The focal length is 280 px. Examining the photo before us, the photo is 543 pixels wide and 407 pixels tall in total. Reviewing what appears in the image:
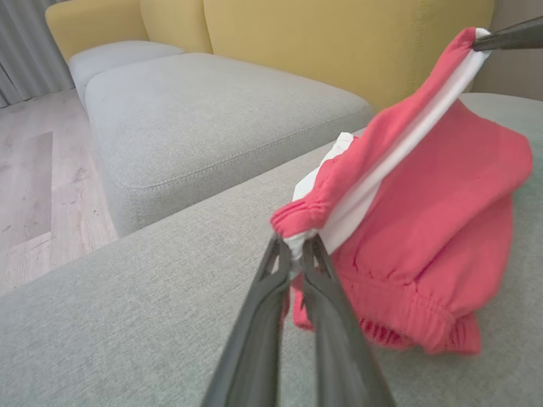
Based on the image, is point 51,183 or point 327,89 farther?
point 51,183

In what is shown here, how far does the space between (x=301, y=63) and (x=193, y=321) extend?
0.845 m

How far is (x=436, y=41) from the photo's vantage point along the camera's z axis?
0.551 metres

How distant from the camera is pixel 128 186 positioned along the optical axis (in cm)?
44.5

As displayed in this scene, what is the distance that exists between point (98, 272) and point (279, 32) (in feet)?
2.909

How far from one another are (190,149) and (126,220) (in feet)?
0.493

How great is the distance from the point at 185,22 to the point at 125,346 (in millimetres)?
1661

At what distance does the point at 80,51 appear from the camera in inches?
82.67

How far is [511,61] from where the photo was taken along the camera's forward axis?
2.103ft

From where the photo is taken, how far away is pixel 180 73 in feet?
2.914

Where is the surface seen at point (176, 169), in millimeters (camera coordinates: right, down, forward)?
(-146, -52, 443)

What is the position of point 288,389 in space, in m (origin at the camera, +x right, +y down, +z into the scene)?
(0.009, 0.095, 0.134)

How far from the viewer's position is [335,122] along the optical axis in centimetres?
54.4

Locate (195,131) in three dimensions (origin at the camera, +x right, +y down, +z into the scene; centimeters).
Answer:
(-13.2, -12.7, 50.5)

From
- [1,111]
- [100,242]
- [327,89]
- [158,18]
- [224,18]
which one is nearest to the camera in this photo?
[327,89]

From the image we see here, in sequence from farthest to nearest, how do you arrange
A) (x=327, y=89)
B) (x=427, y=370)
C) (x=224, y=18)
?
(x=224, y=18) → (x=327, y=89) → (x=427, y=370)

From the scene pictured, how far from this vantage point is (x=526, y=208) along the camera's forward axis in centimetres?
20.8

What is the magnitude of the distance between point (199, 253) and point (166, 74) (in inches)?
33.02

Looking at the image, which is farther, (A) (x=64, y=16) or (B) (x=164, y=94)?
(A) (x=64, y=16)

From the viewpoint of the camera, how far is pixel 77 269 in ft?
0.837

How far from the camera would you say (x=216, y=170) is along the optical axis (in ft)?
1.492

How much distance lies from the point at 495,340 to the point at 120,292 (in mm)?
247
